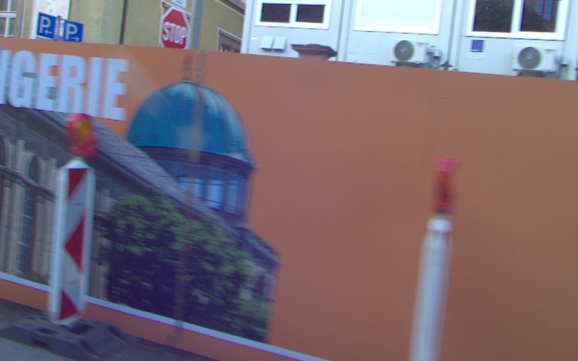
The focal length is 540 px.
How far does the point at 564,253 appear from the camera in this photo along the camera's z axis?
3054mm

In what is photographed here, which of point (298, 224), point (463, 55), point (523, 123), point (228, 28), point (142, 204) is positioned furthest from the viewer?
point (228, 28)

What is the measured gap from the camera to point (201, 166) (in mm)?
3563

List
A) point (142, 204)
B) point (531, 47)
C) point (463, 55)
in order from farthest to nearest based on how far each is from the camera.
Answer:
point (463, 55) → point (531, 47) → point (142, 204)

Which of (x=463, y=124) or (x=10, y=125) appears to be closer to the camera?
(x=463, y=124)

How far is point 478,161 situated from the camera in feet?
10.4

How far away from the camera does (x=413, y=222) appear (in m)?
3.27

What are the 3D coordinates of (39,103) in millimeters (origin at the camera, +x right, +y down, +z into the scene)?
(-1876, -559, 3944)

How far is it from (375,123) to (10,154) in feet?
9.11

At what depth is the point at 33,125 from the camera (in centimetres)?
397

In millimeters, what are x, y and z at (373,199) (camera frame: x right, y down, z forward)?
(508, 107, 3327)

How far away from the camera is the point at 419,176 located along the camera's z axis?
3238 millimetres

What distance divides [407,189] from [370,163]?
0.26 m

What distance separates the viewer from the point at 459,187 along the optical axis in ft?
10.4

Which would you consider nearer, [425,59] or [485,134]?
[485,134]

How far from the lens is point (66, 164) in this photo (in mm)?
3820

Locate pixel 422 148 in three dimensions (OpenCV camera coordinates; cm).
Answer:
(78, -19, 324)

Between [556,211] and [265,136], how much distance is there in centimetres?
171

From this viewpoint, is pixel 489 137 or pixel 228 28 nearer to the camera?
pixel 489 137

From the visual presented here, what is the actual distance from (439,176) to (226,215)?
53.5 inches

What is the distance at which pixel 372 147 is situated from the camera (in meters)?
3.27

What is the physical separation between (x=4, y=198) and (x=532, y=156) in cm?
370

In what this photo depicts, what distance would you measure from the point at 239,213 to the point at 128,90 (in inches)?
44.6
